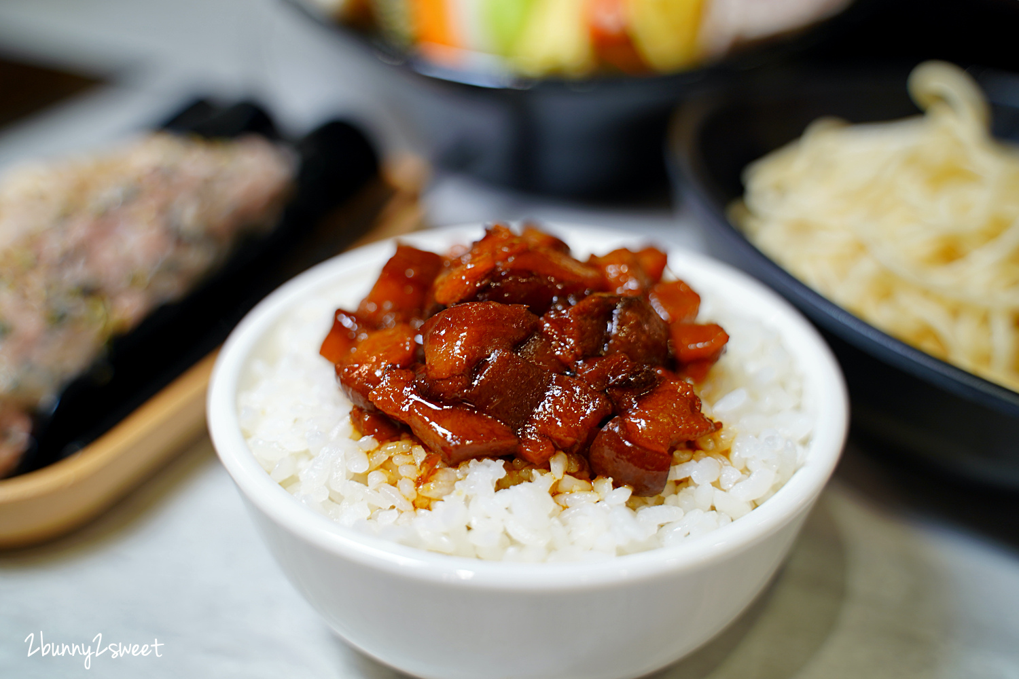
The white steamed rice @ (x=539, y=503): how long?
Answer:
About 3.9 inches.
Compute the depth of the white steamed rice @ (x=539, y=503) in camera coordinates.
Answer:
About 5.8 inches.
